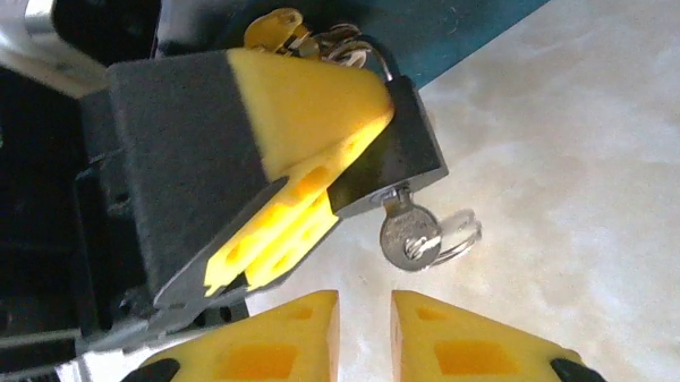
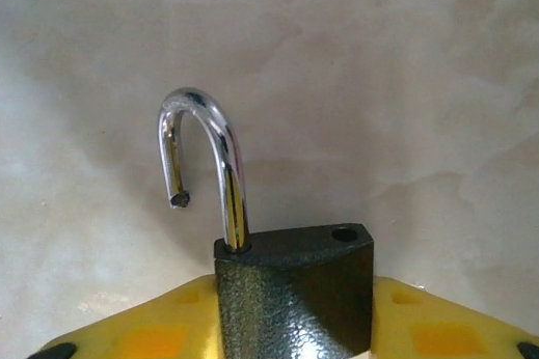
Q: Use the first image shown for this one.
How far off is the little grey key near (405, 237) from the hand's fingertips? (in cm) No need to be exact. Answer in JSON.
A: {"answer_cm": 2}
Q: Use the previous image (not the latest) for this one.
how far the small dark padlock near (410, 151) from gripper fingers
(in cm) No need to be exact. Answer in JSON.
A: {"answer_cm": 4}
